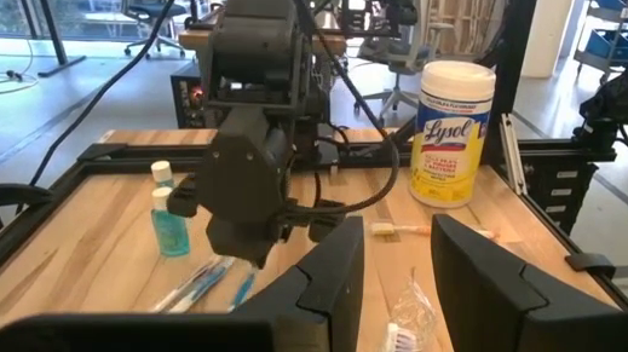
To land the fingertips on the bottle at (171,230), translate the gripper 0.25 meters to the left, 0.19 meters down and 0.32 meters forward.
